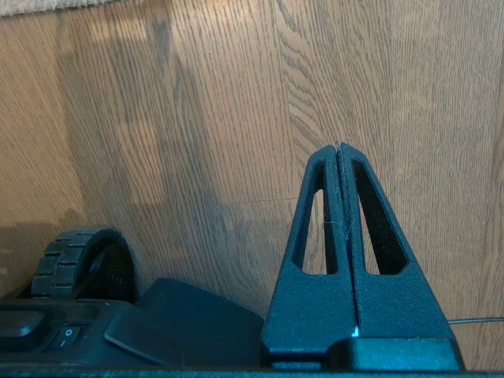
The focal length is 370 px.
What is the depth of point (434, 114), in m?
0.449
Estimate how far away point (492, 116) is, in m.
0.446
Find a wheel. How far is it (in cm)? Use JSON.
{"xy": [86, 263], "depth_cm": 46.1}
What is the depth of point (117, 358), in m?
0.330
